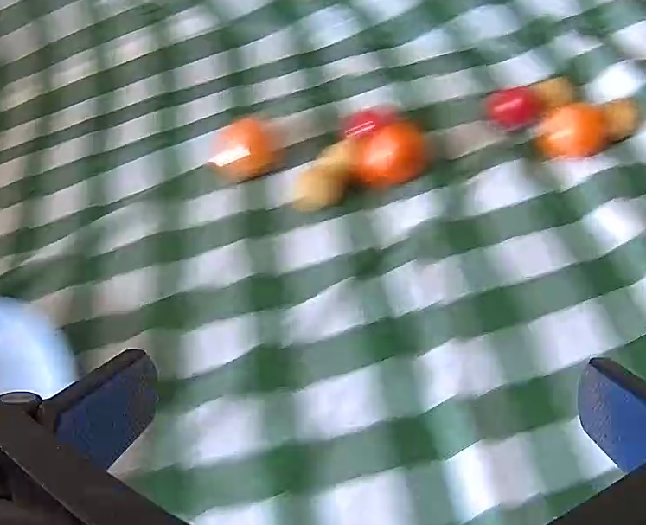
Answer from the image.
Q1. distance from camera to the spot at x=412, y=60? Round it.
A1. Measured from the camera, the spot at x=412, y=60 is 51 cm away.

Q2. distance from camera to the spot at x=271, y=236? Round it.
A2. Measured from the camera, the spot at x=271, y=236 is 42 cm away.

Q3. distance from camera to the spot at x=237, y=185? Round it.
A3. Measured from the camera, the spot at x=237, y=185 is 47 cm away.

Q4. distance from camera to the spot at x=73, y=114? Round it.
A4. Measured from the camera, the spot at x=73, y=114 is 58 cm away.

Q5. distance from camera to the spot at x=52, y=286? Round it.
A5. Measured from the camera, the spot at x=52, y=286 is 44 cm away.

